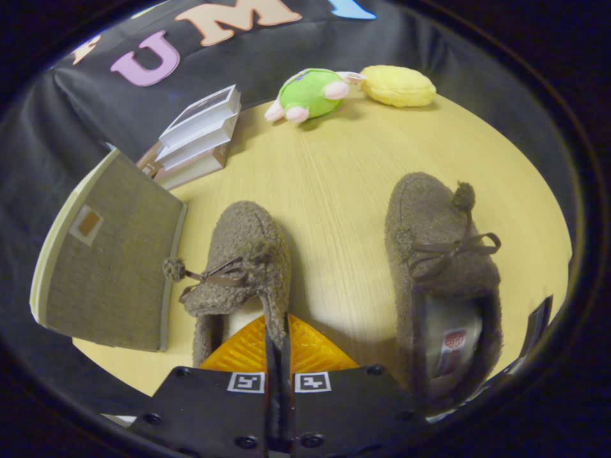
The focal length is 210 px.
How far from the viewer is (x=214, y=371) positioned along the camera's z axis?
0.062m

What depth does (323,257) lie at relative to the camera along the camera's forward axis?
21.7 centimetres

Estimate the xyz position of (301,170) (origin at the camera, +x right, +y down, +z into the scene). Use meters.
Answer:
(-0.005, -0.100, 0.299)

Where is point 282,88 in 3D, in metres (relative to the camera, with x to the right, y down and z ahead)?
(-0.032, -0.315, 0.315)

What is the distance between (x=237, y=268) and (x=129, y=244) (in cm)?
17.9

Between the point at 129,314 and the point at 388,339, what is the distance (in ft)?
0.909

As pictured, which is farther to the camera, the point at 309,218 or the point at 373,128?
the point at 373,128

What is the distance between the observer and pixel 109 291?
0.139m

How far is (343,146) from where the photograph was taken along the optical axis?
30.4cm

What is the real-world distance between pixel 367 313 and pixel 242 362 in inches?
5.07

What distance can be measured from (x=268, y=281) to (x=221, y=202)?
0.224 metres

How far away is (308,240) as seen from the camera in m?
0.233

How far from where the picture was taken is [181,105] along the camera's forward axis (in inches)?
23.80

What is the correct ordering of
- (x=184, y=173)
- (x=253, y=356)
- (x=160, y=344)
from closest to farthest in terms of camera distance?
(x=253, y=356) → (x=160, y=344) → (x=184, y=173)

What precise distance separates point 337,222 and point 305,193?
6.8 centimetres

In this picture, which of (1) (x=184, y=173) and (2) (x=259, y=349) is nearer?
(2) (x=259, y=349)

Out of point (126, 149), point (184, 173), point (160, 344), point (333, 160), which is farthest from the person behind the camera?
point (126, 149)

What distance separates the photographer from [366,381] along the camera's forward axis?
0.059 m

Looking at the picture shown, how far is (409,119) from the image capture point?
305mm

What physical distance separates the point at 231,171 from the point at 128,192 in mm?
190

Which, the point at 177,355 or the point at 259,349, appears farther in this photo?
the point at 177,355

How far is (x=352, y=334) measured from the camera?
165mm

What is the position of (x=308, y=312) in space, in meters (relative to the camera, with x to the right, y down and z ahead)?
(0.004, 0.092, 0.186)
